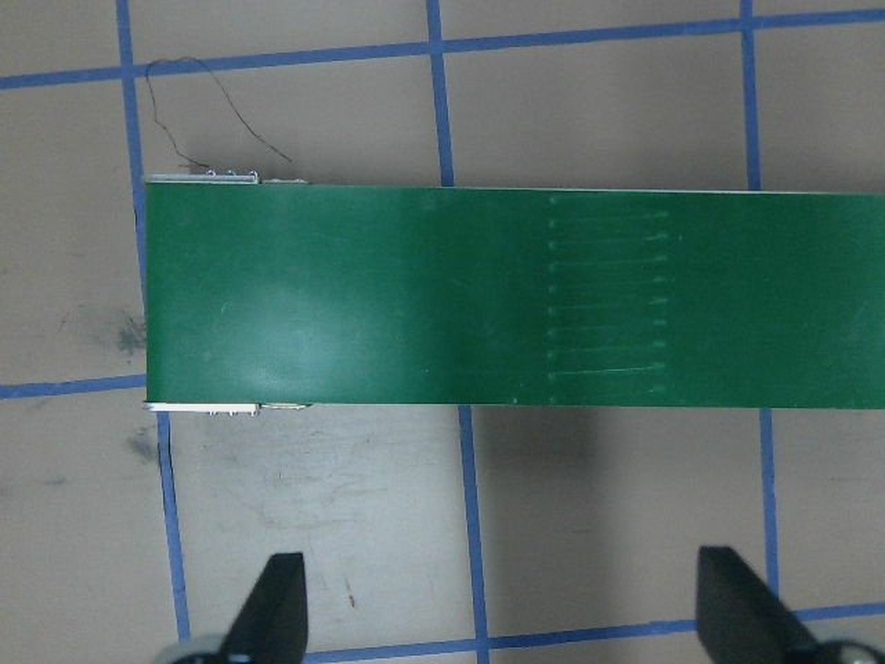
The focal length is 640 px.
gripper-frame vertical shift to the conveyor seen at (x=415, y=299) - Up: 5.1 cm
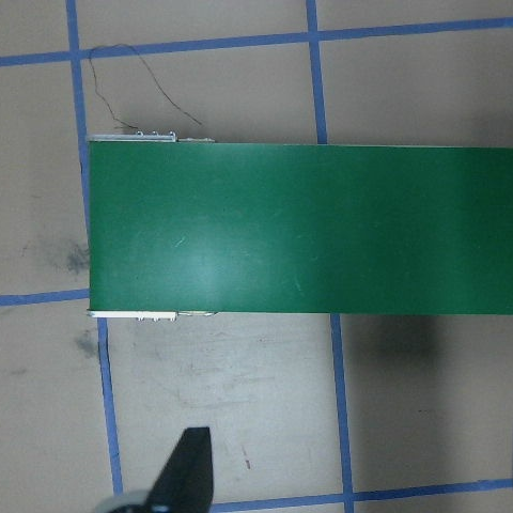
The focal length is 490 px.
gripper-frame vertical shift to the bare belt seen at (x=371, y=229) - Up: 5.3 cm
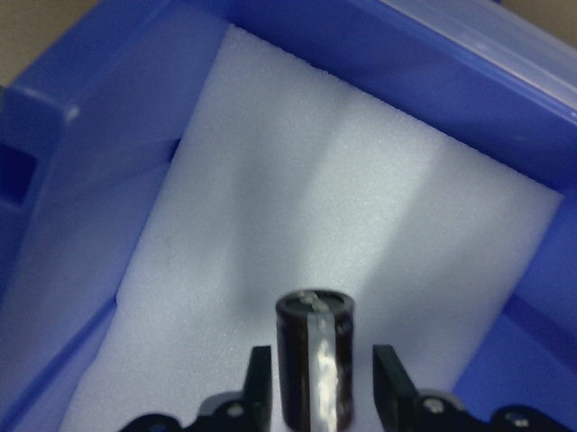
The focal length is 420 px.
gripper-frame vertical shift to the capacitor seen at (x=315, y=355) - Up: 0.8 cm
